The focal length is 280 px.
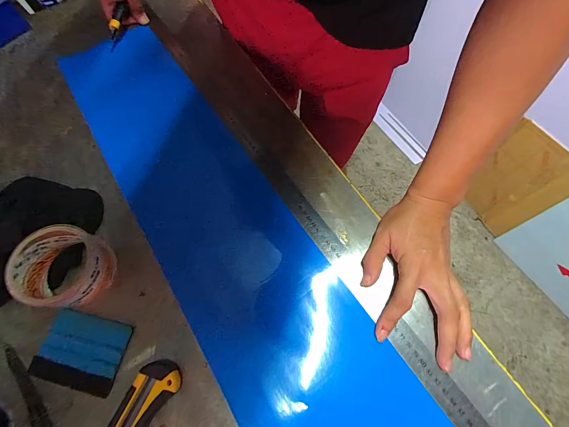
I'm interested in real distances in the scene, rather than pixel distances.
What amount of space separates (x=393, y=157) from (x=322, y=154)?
3.265ft

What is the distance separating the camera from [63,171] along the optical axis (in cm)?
42.6

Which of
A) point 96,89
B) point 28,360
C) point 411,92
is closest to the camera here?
point 28,360

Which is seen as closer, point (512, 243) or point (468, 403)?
point (468, 403)

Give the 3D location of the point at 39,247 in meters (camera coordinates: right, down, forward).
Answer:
(-0.285, 0.040, 0.324)

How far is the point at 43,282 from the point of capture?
1.082ft

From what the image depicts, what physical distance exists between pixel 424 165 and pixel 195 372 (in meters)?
0.348

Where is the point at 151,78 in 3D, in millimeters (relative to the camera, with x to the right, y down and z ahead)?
(-249, -255, 523)

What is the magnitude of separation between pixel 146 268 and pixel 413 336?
32.4 cm

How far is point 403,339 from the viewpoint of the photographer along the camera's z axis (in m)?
0.298

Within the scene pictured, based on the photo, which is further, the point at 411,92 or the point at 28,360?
the point at 411,92

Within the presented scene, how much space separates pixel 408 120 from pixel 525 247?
0.661 meters

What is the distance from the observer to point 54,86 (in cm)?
49.8

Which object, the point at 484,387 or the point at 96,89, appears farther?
the point at 96,89

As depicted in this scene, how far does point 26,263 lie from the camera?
311mm

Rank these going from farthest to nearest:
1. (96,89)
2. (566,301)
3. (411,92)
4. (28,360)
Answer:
(411,92) → (566,301) → (96,89) → (28,360)

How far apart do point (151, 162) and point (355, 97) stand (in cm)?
37.0

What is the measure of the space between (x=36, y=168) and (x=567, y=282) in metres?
1.430

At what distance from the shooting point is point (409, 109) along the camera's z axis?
4.016ft

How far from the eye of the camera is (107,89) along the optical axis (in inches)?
18.97

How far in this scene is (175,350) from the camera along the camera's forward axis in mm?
313

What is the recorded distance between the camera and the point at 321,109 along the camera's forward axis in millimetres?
511

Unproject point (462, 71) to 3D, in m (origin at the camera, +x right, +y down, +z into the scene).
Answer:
(0.182, -0.145, 0.284)
